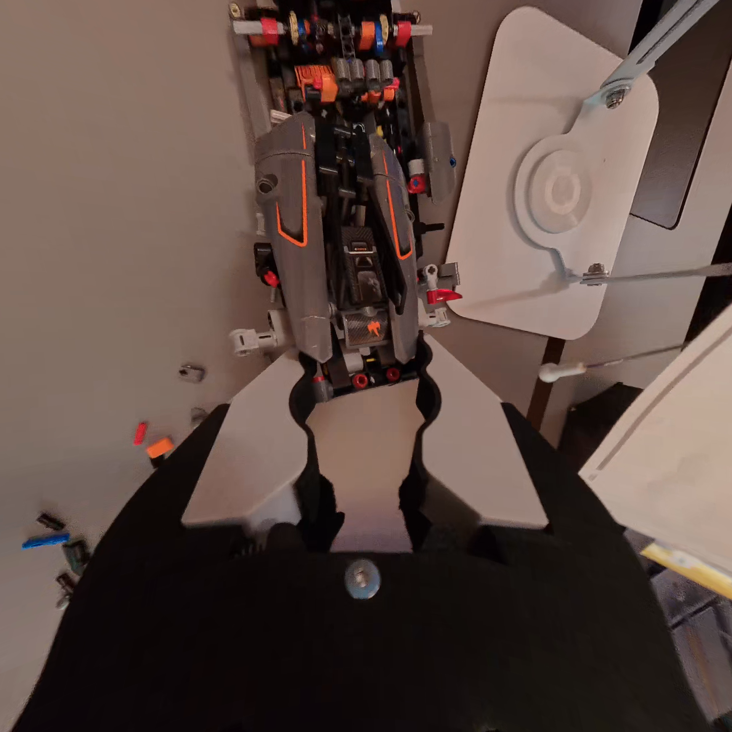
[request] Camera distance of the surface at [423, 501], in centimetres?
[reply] Roughly 7.4cm from the viewpoint.
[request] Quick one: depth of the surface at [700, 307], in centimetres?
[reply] Estimated at 34.5cm.
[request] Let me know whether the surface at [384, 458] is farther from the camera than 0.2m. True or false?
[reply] True.
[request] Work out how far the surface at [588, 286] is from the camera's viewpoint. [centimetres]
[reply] Around 28.3cm.
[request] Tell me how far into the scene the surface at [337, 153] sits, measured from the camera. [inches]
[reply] The depth is 5.1in.
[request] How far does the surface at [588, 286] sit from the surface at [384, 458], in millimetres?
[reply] Roughly 245mm in a straight line.
